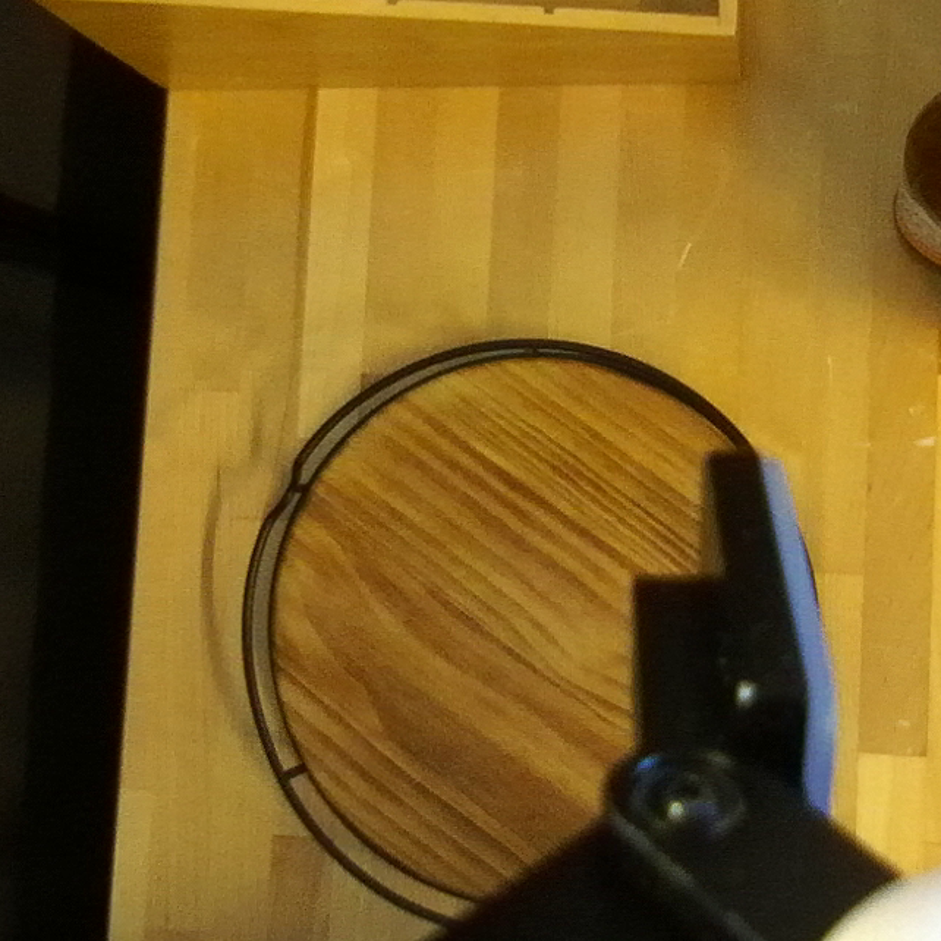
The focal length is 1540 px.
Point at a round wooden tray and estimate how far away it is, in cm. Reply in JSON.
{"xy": [494, 493], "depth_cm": 65.4}
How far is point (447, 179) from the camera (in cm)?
69.5
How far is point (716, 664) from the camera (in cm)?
12.5
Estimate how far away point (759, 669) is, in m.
0.113
